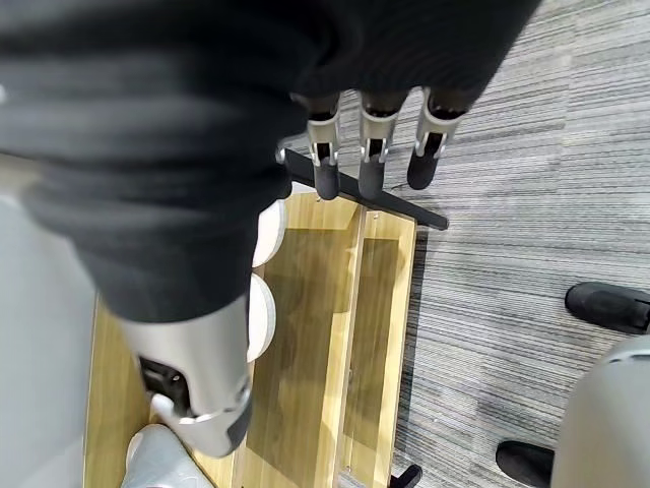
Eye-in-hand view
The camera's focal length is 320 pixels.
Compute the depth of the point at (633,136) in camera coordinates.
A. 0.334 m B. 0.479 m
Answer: B. 0.479 m
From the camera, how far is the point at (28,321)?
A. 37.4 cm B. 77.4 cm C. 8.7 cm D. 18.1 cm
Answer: A. 37.4 cm
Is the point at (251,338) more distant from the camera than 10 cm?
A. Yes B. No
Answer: A. Yes
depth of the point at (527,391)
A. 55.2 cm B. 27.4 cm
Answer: A. 55.2 cm
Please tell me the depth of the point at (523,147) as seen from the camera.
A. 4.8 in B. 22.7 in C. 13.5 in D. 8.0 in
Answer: B. 22.7 in
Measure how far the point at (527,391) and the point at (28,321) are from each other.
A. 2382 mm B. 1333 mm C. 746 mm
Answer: C. 746 mm
